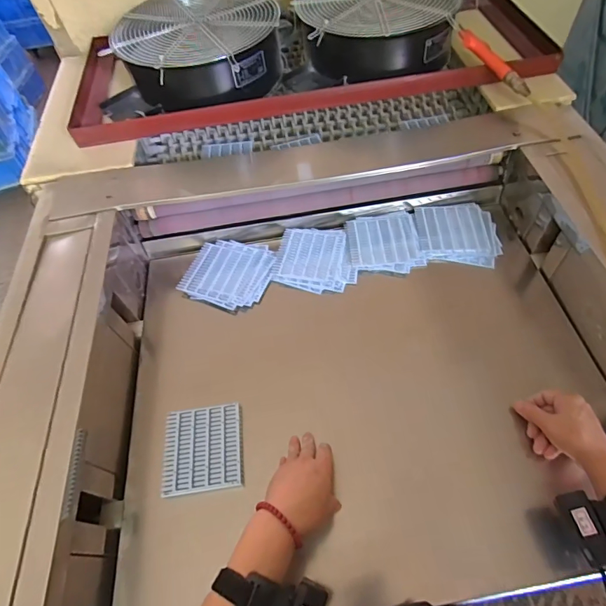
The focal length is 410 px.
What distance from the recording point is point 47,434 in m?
0.50

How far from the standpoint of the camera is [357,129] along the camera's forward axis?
84.4 centimetres

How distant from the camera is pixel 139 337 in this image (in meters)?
0.69

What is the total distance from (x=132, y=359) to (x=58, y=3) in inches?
32.37

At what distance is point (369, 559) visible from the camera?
35.98 inches

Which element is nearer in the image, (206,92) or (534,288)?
(534,288)

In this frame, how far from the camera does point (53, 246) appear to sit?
26.12 inches

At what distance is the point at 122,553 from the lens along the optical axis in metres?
0.53

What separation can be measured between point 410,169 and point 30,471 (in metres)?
0.70

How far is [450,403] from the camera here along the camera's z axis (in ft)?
2.90

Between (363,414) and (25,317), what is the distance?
0.71m

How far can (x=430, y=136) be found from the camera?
81.2 cm

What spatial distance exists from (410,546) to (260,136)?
92.9 centimetres

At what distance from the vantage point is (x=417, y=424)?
36.72 inches

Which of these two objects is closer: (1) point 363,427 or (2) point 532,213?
(2) point 532,213

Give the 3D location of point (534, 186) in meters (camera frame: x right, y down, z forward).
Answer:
(0.391, -0.197, 0.672)

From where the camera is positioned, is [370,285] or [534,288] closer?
[534,288]

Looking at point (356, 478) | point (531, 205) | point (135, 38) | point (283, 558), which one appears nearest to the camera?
point (283, 558)

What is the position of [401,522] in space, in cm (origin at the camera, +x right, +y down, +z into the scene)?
(21.6, 48.1, 90.9)

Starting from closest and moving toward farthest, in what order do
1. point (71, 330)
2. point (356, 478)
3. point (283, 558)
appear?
point (283, 558) < point (71, 330) < point (356, 478)

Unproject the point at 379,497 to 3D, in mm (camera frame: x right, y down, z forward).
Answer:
(174, 441, 942)

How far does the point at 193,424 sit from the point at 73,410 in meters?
0.15

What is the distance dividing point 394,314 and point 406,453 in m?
0.32
